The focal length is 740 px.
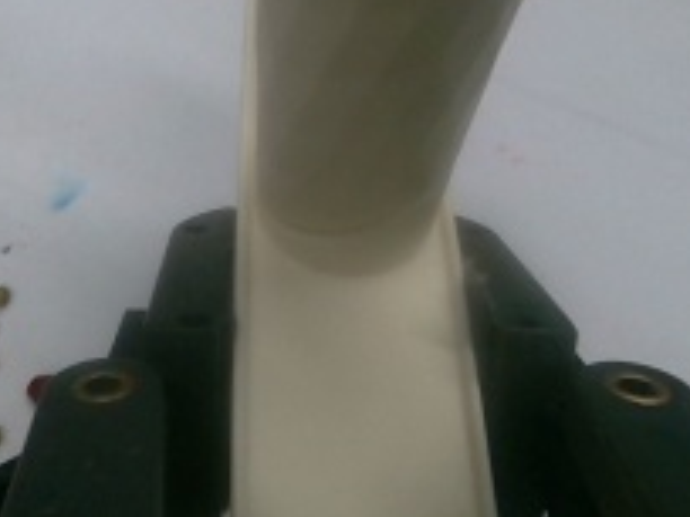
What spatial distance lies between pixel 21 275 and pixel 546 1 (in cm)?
22.4

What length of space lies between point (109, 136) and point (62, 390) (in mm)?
157

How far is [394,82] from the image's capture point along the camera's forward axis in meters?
0.077

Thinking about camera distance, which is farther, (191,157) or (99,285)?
(191,157)

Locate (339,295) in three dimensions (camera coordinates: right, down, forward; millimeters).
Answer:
(-1, 5, 91)

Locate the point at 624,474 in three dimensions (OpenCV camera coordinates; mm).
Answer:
(23, 18, 64)

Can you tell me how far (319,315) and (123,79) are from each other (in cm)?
16.5

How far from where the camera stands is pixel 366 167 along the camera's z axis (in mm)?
87

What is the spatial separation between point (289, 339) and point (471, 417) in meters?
0.022

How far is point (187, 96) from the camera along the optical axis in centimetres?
22.8

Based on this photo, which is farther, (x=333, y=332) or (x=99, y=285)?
(x=99, y=285)

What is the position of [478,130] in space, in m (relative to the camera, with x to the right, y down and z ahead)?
(0.043, -0.042, 0.248)

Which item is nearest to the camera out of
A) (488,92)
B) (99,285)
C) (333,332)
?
(333,332)

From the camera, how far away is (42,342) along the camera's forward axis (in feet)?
0.568

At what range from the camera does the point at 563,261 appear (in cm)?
22.5

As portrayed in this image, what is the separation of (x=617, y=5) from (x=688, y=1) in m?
0.035

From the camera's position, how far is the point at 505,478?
0.083 m

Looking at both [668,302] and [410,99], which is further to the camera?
[668,302]

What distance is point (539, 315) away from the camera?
85 mm

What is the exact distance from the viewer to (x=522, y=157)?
0.245 m

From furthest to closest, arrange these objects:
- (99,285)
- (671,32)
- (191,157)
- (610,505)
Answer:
(671,32), (191,157), (99,285), (610,505)

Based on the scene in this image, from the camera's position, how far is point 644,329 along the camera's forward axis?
21.8cm

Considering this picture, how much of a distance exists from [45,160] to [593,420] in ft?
0.578
